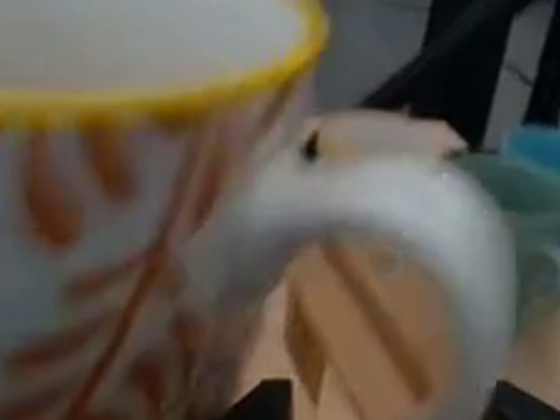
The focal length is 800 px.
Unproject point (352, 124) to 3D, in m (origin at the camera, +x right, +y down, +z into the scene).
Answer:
(0.049, -0.057, 0.542)

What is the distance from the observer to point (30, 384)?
3.04 inches

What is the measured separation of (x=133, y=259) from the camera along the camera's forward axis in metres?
0.075

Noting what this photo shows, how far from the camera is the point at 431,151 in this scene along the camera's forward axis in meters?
0.522

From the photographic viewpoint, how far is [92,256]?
0.073 meters

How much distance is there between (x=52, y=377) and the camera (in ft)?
0.255

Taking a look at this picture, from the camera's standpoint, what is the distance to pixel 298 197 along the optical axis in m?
0.084

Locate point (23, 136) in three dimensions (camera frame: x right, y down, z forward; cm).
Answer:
(-2.0, -0.6, 6.4)

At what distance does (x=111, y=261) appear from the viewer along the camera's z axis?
74 mm

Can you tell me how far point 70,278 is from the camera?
73 mm

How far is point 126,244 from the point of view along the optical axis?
7.4 centimetres
